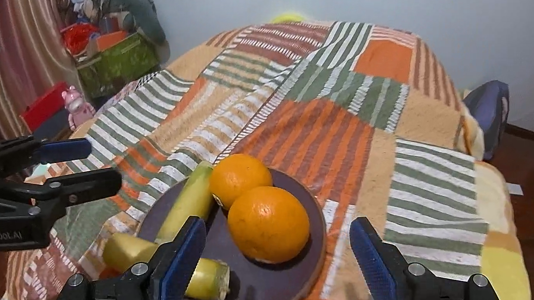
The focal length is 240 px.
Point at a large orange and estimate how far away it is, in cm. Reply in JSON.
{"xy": [267, 220], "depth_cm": 16.9}
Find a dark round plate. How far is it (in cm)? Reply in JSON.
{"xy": [262, 292], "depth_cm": 17.5}
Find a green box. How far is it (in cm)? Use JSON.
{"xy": [131, 59], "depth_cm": 122.9}
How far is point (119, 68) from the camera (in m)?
1.163
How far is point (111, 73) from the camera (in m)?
1.122
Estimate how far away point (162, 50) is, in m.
1.447
